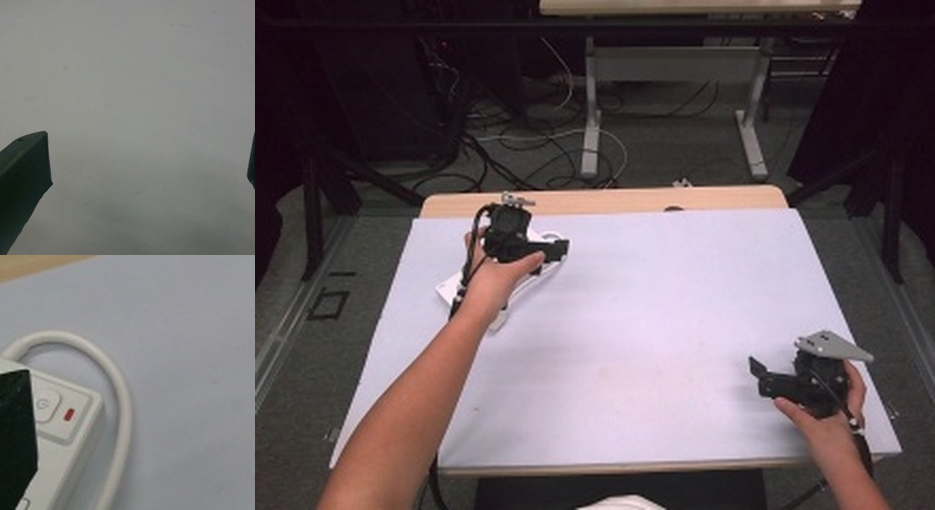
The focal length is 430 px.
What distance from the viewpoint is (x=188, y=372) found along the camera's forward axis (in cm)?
25.5

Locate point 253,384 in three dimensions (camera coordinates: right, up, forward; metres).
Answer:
(0.076, -0.001, 0.252)

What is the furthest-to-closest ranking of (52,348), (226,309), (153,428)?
(226,309), (52,348), (153,428)

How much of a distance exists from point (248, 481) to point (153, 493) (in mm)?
50

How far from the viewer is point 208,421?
0.780 ft

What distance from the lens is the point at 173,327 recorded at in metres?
0.274

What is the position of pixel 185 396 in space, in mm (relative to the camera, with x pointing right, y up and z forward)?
(34, -8, 247)

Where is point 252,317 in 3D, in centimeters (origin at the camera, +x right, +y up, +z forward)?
(8.3, 4.3, 27.9)

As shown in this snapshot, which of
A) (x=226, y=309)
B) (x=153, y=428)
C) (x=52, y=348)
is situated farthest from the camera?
(x=226, y=309)

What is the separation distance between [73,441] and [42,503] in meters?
0.031

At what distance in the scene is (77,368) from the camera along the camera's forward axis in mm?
255

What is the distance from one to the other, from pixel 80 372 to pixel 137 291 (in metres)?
0.074

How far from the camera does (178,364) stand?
10.17 inches

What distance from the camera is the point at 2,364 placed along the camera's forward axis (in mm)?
227

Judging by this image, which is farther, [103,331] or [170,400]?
[103,331]

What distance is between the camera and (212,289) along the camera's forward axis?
292 mm

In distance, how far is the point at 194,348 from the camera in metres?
0.265

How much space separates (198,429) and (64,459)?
0.078 meters

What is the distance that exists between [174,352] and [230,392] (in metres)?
0.042

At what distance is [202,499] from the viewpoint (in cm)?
21.4

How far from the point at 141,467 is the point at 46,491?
0.175ft

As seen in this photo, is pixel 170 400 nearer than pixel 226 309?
Yes

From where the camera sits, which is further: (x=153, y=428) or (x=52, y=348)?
(x=52, y=348)
